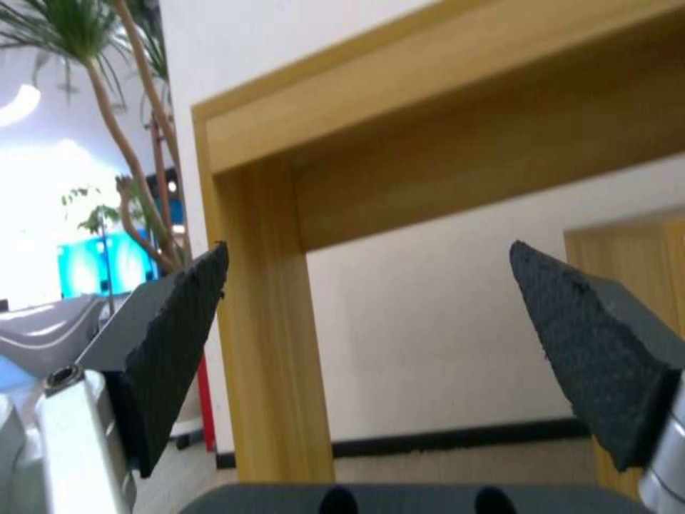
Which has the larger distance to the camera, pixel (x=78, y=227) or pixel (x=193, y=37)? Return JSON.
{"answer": "pixel (x=78, y=227)"}

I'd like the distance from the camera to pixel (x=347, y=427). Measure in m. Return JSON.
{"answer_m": 1.15}

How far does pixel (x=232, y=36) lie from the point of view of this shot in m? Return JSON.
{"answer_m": 1.22}

